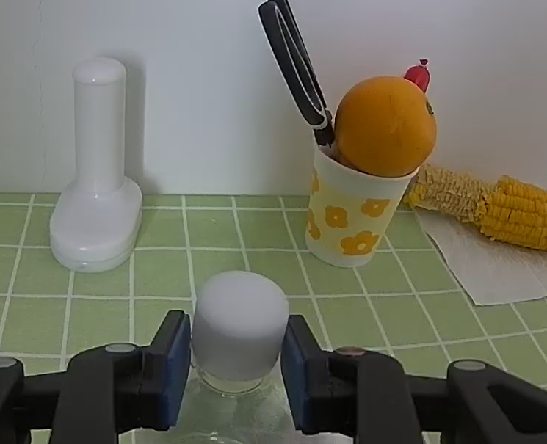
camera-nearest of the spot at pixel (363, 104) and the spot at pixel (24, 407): The spot at pixel (24, 407)
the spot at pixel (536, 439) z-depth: 7.0cm
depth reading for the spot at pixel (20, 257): 33.2cm
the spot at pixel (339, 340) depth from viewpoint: 32.6cm
